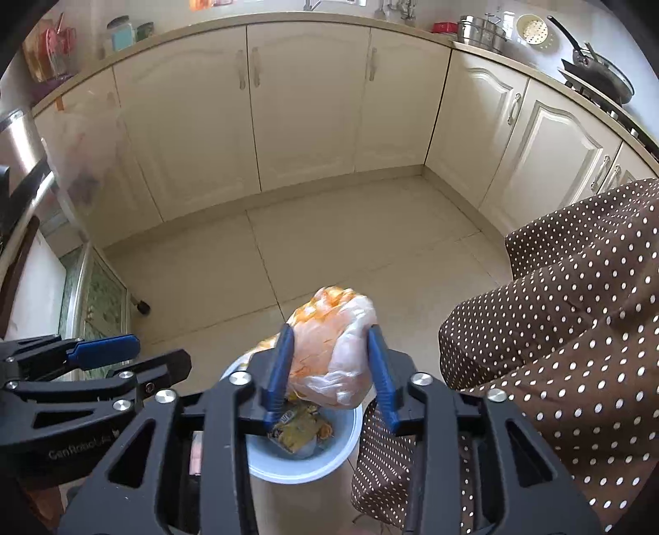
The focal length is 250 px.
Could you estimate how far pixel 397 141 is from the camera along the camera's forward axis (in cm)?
104.8

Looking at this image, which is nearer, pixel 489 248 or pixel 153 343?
pixel 153 343

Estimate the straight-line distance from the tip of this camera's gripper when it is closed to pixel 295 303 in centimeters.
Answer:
66.0

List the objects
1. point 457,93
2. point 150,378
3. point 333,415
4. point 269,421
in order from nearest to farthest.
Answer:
point 269,421
point 150,378
point 333,415
point 457,93

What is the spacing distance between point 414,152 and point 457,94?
39.3cm

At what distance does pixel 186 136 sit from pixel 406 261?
35.28 inches

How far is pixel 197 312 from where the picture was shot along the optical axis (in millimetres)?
733

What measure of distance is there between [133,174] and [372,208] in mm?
983

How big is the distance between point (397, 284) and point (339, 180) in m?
0.561

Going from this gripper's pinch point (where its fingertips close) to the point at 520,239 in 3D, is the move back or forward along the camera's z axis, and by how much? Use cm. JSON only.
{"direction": "forward", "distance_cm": 18.3}

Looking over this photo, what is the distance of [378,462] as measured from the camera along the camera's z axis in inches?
9.47

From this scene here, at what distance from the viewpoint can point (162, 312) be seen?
720 millimetres

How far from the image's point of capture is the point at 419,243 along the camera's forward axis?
37.77 inches

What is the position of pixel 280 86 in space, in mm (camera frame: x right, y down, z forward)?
(-158, -604, 673)

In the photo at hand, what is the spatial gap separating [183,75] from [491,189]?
122.5 centimetres

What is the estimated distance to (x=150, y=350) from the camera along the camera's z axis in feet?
2.077

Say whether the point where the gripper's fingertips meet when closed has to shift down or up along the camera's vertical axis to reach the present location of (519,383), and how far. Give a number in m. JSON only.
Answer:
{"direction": "down", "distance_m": 0.033}

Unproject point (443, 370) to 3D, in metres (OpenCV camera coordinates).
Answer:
(0.169, 0.150, 0.324)

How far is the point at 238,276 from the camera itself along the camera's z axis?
0.829m

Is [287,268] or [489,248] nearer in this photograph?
[287,268]

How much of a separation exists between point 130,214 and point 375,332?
3.426 ft

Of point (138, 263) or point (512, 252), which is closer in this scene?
point (512, 252)

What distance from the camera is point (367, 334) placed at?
0.116m

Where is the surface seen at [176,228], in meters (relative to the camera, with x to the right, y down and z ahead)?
(-0.631, -0.168, 0.915)

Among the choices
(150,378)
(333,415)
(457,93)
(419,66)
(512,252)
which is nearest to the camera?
(150,378)

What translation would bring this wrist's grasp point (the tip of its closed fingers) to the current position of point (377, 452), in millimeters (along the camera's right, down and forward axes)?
(61, 197, 126)

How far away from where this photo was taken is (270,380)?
0.080 meters
